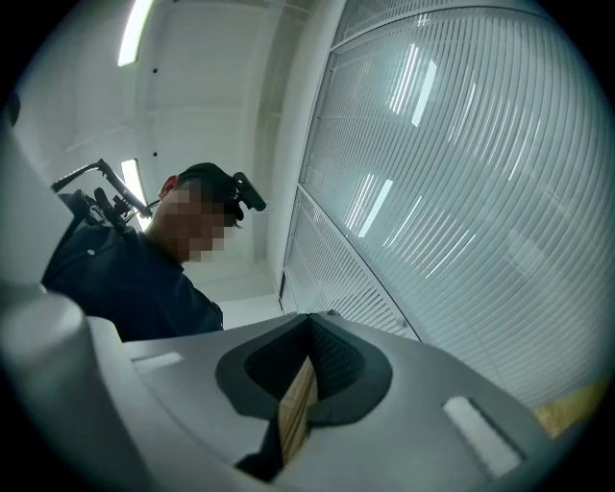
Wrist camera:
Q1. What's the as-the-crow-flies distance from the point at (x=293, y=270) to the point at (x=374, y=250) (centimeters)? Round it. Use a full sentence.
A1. A string stretched from the point at (x=293, y=270) to the point at (x=374, y=250) would measure 119 centimeters.

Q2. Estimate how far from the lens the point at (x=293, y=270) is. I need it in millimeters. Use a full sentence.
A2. Measured from the camera, the point at (x=293, y=270) is 1642 millimeters away.

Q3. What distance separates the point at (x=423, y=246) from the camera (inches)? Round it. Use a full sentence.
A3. In camera coordinates, the point at (x=423, y=246) has a depth of 15 inches.

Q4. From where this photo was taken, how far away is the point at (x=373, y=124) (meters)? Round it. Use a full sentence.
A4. The camera is separated from the point at (x=373, y=124) by 0.47 meters.

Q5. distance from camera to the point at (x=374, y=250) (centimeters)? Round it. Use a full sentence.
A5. In camera coordinates, the point at (x=374, y=250) has a depth of 57 centimeters.

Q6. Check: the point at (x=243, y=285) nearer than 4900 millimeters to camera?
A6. yep

